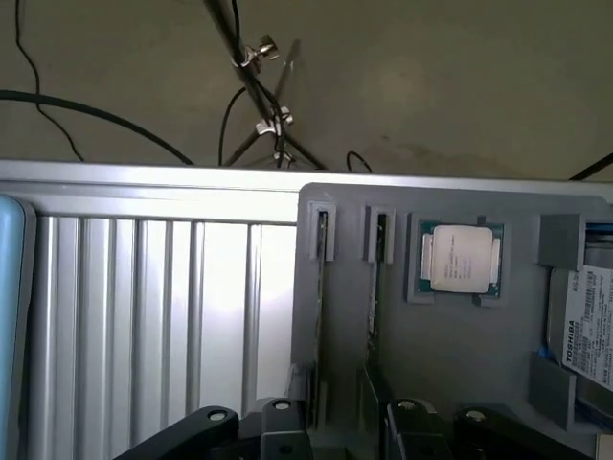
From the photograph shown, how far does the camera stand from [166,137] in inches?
43.70

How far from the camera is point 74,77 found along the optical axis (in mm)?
1115

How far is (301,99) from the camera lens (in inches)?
43.63

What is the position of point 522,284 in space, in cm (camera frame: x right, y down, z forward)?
(14.5, 3.3, 25.1)

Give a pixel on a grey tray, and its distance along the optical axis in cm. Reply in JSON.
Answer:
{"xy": [451, 355], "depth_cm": 25.2}

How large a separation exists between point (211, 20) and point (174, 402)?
114.4cm

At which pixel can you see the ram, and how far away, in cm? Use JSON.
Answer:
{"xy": [374, 306], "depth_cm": 24.1}

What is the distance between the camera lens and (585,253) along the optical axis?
0.214 meters

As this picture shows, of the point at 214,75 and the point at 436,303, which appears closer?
the point at 436,303

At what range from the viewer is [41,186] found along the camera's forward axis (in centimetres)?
26.0

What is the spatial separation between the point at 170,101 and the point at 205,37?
21.4 cm

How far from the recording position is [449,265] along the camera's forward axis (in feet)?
0.781

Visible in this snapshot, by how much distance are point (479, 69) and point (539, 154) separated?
30.9cm

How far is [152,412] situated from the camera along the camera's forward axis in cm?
26.3

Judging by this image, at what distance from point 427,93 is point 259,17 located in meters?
0.545

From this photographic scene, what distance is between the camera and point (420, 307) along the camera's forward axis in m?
0.252

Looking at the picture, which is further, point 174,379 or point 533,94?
point 533,94

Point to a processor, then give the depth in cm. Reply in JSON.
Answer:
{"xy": [461, 260], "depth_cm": 23.8}

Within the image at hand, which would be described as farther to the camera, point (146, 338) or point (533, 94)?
point (533, 94)

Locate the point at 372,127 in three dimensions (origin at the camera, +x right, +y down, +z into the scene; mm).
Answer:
(195, -314, 1109)

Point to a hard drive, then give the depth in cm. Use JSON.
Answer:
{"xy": [586, 331], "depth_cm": 20.9}
